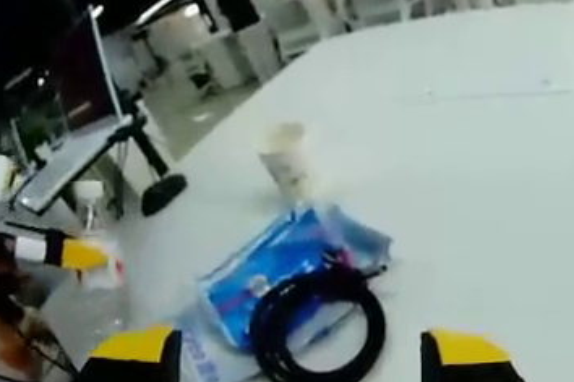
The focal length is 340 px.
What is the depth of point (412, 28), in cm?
90.7
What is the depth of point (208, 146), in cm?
72.8
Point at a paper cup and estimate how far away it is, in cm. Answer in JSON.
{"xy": [281, 154], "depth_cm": 37.5}
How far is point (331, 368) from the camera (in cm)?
22.5
